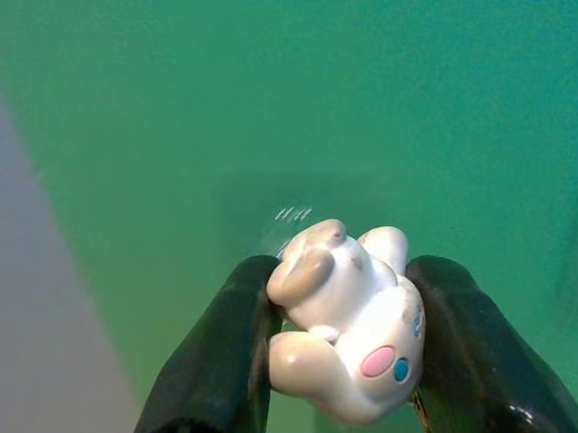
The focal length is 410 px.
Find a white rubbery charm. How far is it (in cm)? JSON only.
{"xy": [340, 286], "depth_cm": 7.6}
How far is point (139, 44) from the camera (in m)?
0.10
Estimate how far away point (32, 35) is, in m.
0.11
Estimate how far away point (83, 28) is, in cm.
10.3
